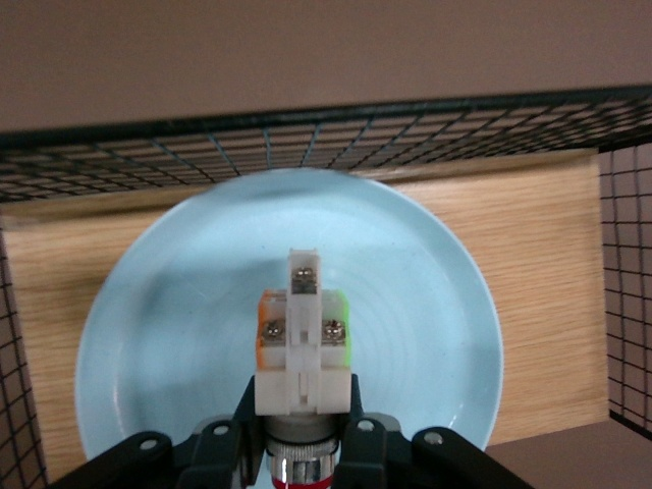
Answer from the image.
[request] From where this photo was taken, how far away is the surface at [202, 306]? Measure in mm.
[reply] 178 millimeters
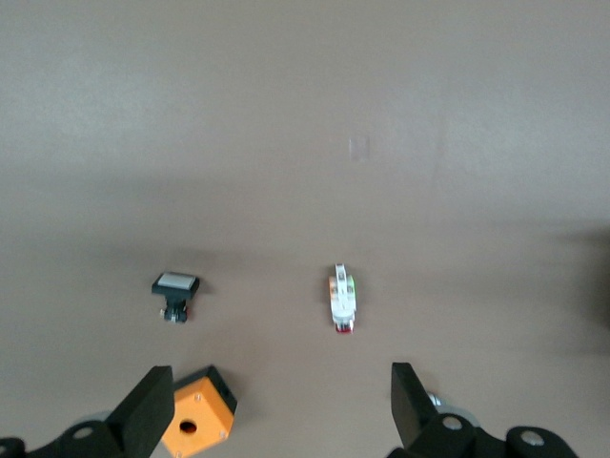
[request] From where this photo was taken, how far away is the red button near [342, 301]? Measure in mm.
[reply] 444 millimeters
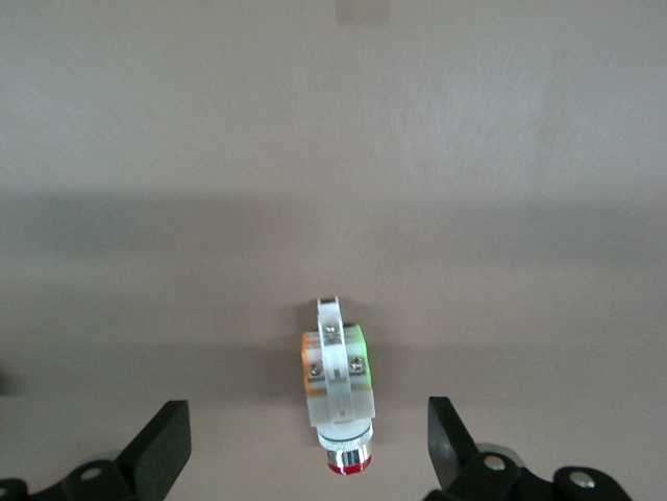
[request] From where this photo was taken, how far away is the surface at [269, 117]? Measure in mm.
[reply] 184 millimeters
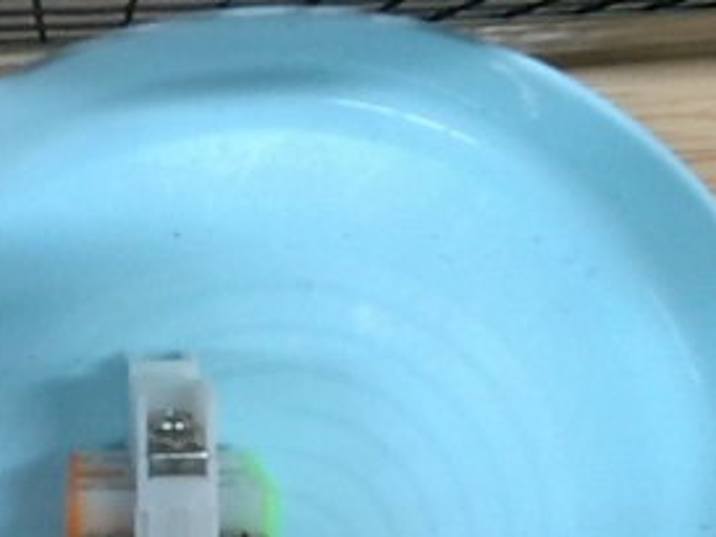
[request] From where this photo was taken, how far away is the surface at [363, 182]? Measure in mm.
[reply] 166 millimeters
